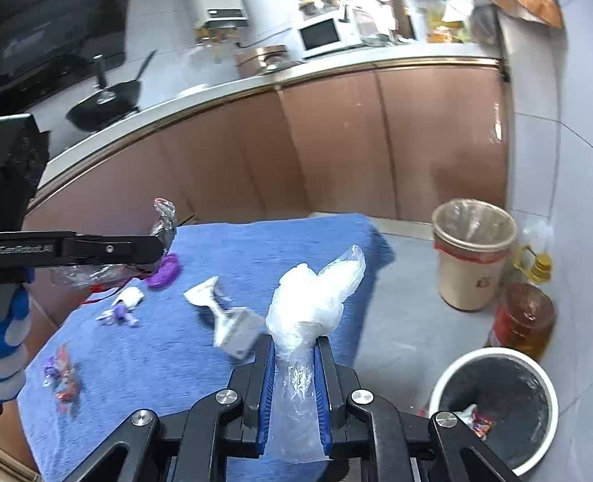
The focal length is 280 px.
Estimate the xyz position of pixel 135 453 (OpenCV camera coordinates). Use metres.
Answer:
(-0.038, 0.048, 0.042)

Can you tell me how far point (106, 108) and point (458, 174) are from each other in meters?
1.292

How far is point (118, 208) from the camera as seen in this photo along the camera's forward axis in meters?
0.663

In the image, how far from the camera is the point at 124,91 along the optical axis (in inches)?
29.38

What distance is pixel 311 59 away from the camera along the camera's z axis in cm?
143.2

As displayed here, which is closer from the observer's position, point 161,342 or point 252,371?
point 252,371

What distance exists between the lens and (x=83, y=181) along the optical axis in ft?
1.857

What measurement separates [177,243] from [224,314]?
0.362 metres

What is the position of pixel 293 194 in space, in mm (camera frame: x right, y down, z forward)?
(-12, -220, 1279)

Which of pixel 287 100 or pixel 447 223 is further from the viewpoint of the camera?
pixel 287 100

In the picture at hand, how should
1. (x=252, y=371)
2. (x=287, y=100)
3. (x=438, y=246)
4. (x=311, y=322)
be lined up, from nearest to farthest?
1. (x=252, y=371)
2. (x=311, y=322)
3. (x=438, y=246)
4. (x=287, y=100)

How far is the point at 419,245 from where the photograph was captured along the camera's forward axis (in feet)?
3.626

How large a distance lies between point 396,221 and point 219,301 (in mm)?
987

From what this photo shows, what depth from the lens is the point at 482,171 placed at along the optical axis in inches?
32.00

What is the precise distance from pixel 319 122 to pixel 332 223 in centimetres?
78.7

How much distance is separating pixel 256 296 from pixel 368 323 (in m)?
0.585

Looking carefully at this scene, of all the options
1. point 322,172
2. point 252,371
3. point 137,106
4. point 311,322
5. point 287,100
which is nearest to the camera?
point 252,371

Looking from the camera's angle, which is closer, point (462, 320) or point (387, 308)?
point (462, 320)

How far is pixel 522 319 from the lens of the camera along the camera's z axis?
0.439m

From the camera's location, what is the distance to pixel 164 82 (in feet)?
3.981

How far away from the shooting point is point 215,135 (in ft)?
2.944

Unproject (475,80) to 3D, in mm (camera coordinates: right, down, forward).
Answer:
(575, -545, 647)

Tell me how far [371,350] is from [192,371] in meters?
0.611
